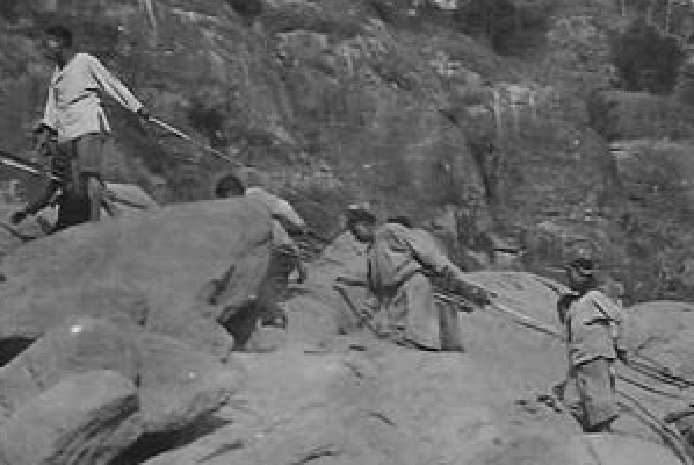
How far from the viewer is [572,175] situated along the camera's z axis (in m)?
35.7

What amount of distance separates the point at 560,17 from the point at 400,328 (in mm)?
37243

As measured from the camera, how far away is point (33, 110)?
83.8 feet

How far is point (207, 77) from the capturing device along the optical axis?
28.9 m

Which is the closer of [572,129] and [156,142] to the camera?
[156,142]

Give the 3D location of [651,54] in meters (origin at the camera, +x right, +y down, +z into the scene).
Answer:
(8.33, -4.86, 42.48)

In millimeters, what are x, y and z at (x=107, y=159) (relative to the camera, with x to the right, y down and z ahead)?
(-1469, -449, 9509)

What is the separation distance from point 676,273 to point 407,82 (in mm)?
7241

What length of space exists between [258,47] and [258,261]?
23474 millimetres

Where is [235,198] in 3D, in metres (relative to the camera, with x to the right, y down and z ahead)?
(-0.64, -0.19, 8.95)

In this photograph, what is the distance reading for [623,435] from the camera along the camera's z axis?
8476mm

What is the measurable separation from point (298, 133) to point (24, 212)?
20.6 metres

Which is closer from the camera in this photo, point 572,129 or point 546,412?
point 546,412

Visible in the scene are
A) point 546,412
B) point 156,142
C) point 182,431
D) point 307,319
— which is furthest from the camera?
point 156,142

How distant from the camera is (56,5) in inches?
1123

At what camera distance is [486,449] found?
22.3 ft

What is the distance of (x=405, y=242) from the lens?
30.9 ft

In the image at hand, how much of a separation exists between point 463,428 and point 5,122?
62.6 ft

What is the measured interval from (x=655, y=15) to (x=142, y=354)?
4331cm

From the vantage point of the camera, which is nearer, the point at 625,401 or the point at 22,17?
the point at 625,401

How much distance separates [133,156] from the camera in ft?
81.1

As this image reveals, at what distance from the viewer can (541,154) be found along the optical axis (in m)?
36.3

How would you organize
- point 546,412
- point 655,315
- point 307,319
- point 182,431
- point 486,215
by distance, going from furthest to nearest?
point 486,215
point 655,315
point 307,319
point 546,412
point 182,431
